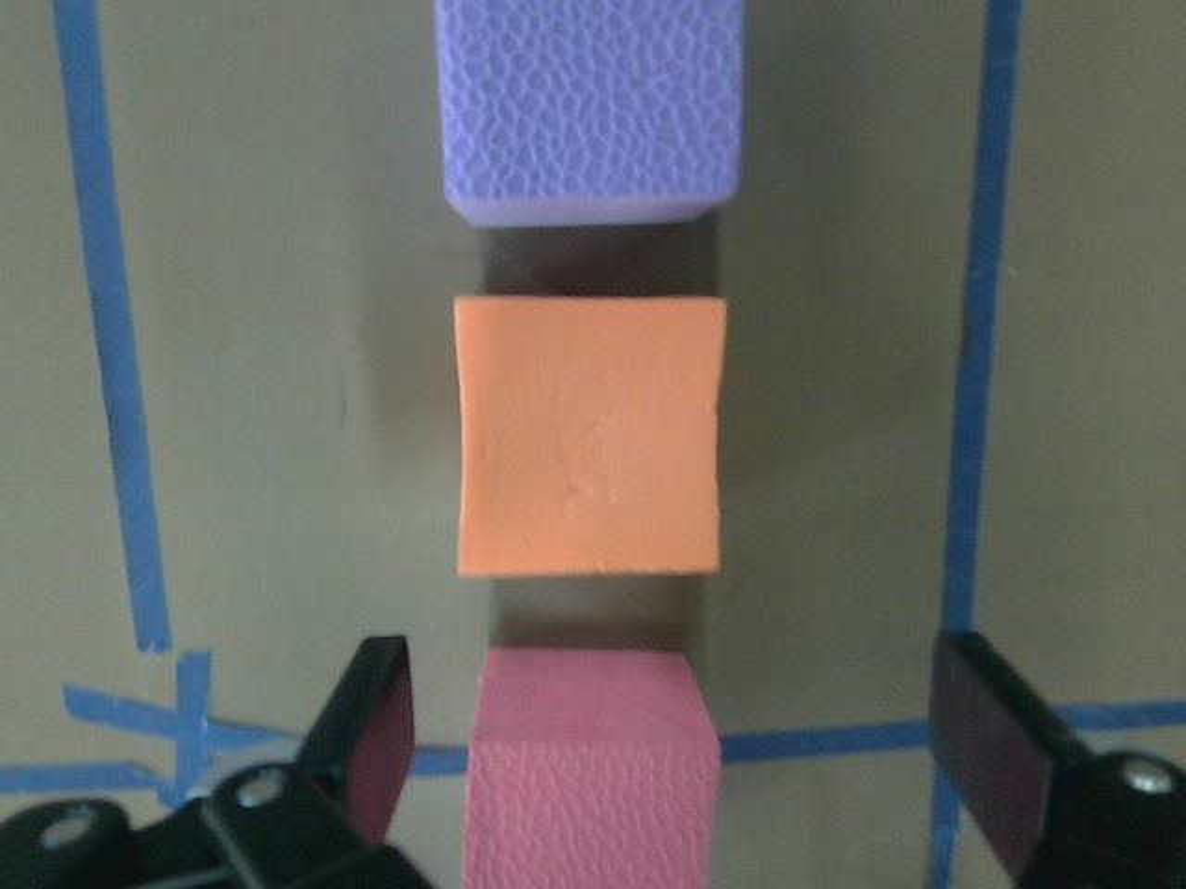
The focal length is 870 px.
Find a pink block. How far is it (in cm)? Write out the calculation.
Location: (595, 749)
Edges: (470, 768), (718, 774)
Span in the image = √((718 − 470)² + (774 − 768)²) = 248 px
Actual span ≈ 5.9 cm
Depth = focal length × actual span ÷ span in the image = 870 × 5.9 ÷ 248 = 20.7 cm
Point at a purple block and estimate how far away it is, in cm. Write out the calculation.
Location: (590, 112)
Edges: (443, 112), (740, 112)
Span in the image = 740 − 443 = 297 px
Actual span ≈ 5.8 cm
Depth = focal length × actual span ÷ span in the image = 870 × 5.8 ÷ 297 = 17.0 cm
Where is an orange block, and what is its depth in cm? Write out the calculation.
Location: (586, 393)
Edges: (589, 299), (589, 573)
Span in the image = 573 − 299 = 274 px
Actual span ≈ 6.1 cm
Depth = focal length × actual span ÷ span in the image = 870 × 6.1 ÷ 274 = 19.4 cm
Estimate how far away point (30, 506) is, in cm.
23.8
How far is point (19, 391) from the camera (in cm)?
23.3
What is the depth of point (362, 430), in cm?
24.1
